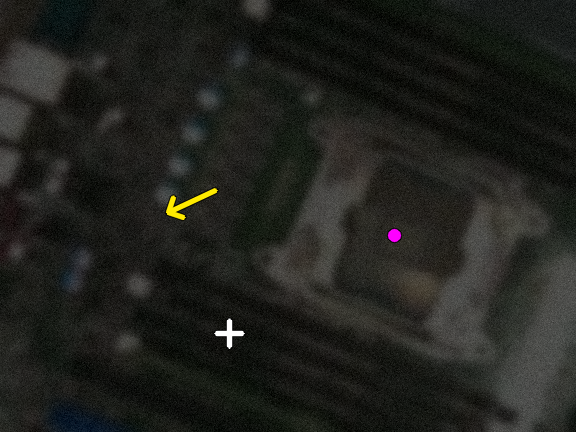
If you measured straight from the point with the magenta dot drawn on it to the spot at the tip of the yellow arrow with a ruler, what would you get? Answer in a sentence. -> The distance from the point with the magenta dot drawn on it to the spot at the tip of the yellow arrow is 0.091 m.
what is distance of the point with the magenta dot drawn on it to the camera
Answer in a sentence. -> The depth of the point with the magenta dot drawn on it is 0.298 m.
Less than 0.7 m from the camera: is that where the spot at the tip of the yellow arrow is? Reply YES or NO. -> YES.
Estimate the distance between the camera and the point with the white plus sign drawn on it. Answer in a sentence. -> The point with the white plus sign drawn on it sits 0.299 m from the camera.
